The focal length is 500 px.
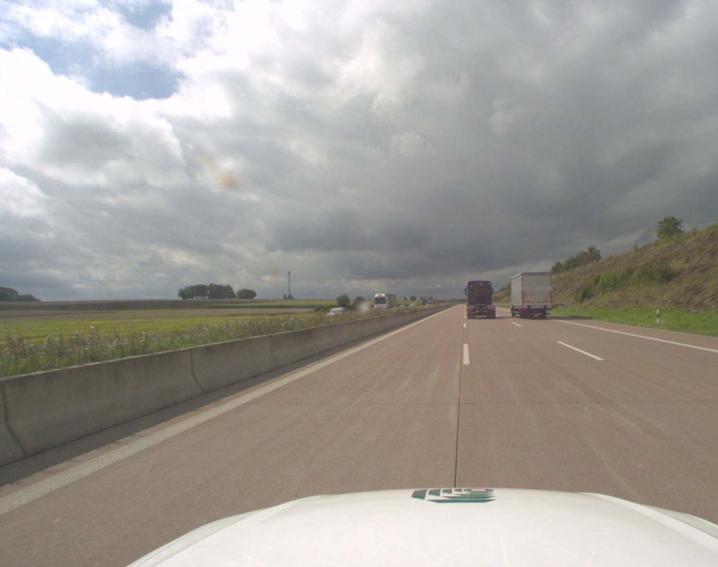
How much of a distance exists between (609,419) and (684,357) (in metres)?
7.76

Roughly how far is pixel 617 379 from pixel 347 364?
6378mm

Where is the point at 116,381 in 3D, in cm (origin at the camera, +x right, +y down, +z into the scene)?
(-318, 132, 740)

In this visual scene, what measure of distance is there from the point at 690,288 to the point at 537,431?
1452 inches

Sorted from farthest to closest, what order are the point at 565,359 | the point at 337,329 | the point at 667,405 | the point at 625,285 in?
1. the point at 625,285
2. the point at 337,329
3. the point at 565,359
4. the point at 667,405

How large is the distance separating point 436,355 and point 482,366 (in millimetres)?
2662

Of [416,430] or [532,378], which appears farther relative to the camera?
[532,378]

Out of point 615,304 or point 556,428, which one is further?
point 615,304

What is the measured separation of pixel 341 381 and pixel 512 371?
144 inches

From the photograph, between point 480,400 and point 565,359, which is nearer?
point 480,400

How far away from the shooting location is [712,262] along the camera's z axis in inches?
1436

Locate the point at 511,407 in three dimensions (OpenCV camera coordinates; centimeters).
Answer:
(221, 176, 683)

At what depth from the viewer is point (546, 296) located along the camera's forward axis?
38.7 metres

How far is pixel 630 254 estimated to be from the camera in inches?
2874

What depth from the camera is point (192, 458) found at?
534cm

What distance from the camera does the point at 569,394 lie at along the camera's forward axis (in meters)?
7.50

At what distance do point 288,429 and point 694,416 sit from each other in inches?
203

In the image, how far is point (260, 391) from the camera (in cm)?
917

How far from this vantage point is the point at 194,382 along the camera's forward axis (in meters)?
9.12

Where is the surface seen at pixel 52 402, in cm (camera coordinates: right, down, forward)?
(-339, 136, 638)

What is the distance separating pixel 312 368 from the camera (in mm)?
12054

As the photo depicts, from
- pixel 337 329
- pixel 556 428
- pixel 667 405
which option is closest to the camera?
pixel 556 428

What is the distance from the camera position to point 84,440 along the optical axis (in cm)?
634
